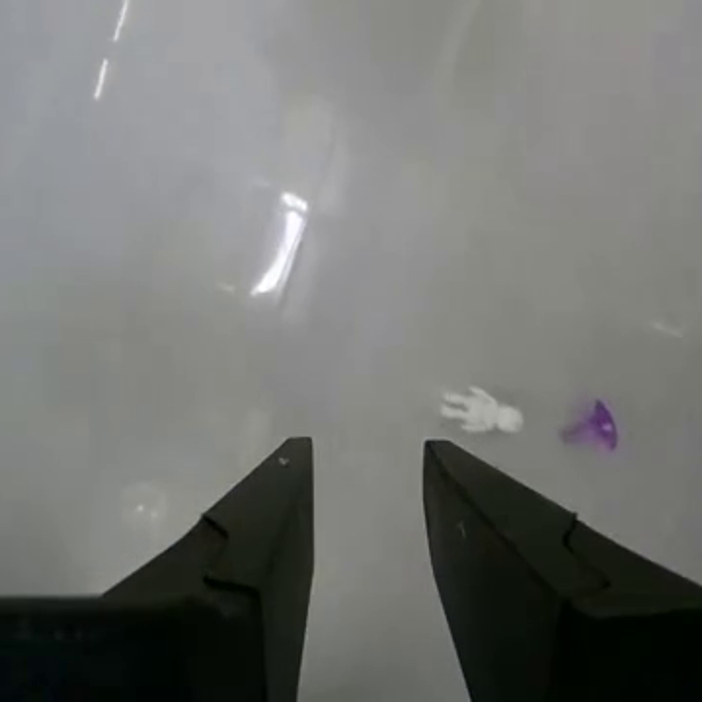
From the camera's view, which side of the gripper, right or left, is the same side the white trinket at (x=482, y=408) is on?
right

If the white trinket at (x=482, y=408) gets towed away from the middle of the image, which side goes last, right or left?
left

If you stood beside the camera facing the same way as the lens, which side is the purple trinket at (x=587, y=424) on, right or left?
right

